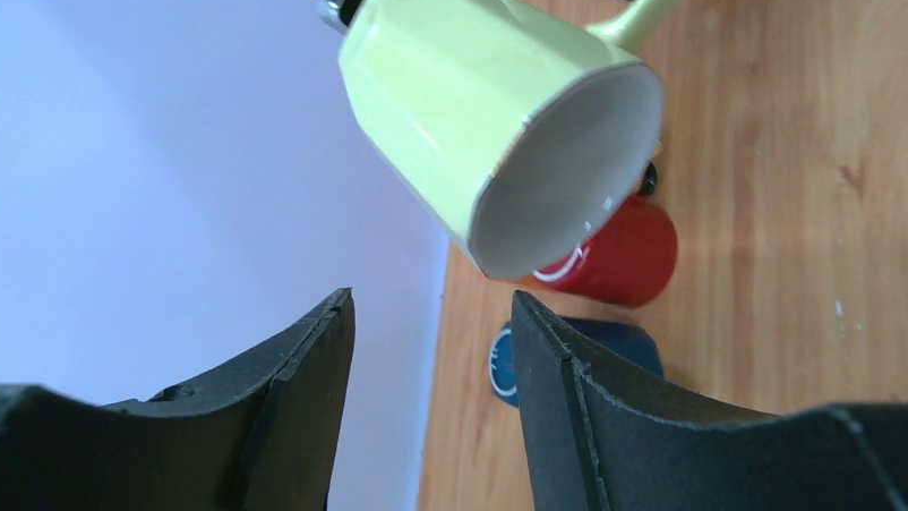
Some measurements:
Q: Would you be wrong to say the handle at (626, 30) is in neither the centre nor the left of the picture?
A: no
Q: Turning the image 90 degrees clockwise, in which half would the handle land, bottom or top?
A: bottom
